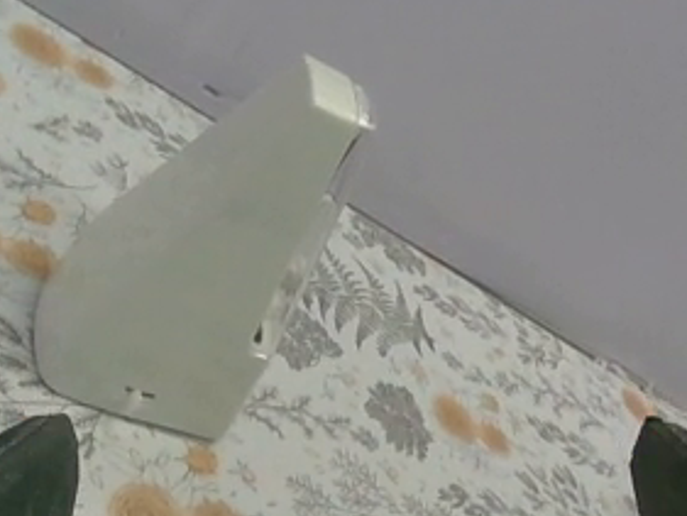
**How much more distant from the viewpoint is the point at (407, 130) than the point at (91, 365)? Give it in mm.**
324 mm

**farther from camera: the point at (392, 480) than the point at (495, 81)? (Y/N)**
N

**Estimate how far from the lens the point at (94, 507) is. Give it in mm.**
447 mm

